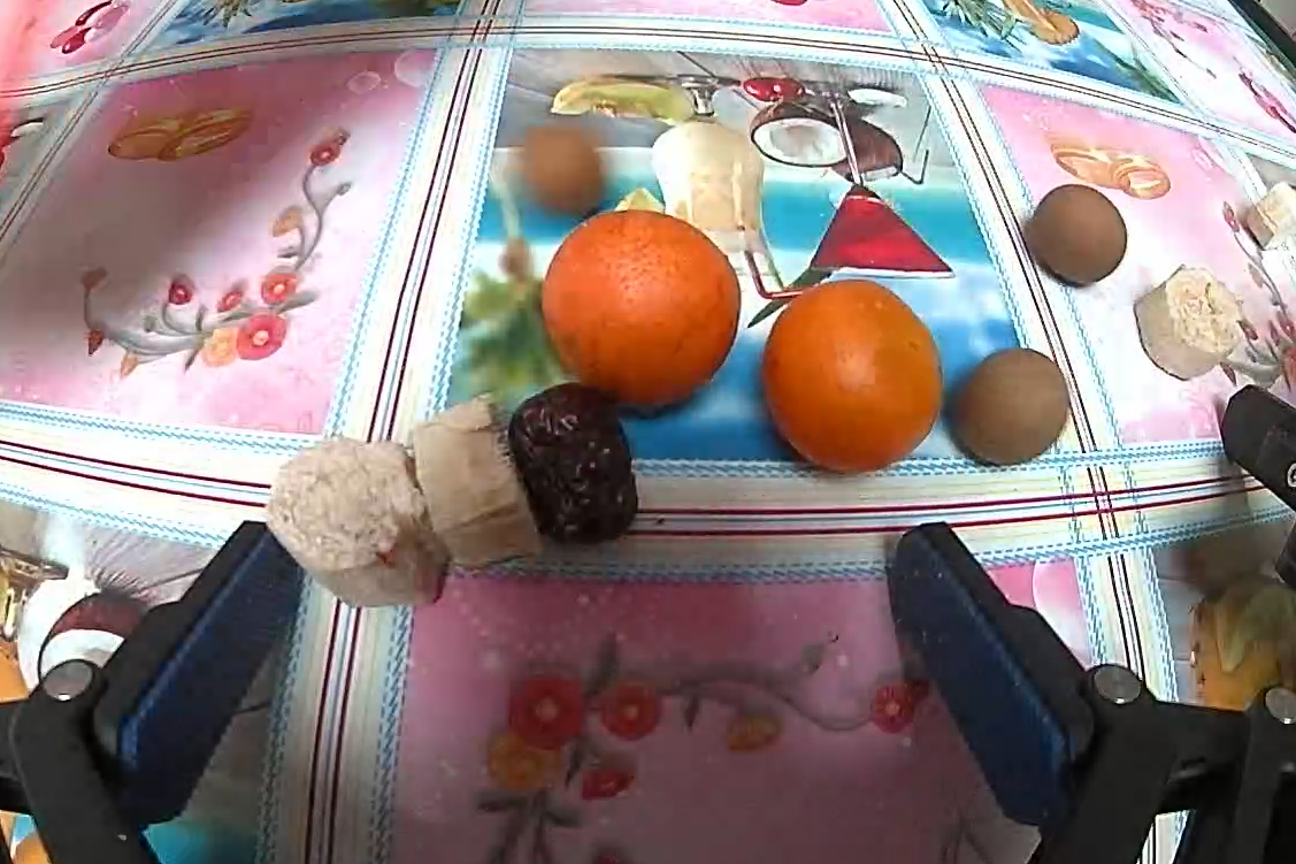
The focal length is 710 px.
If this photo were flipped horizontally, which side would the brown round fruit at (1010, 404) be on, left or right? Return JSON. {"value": "left"}
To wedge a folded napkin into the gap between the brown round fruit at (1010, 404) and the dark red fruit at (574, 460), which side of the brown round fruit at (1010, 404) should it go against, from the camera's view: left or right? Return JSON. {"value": "left"}
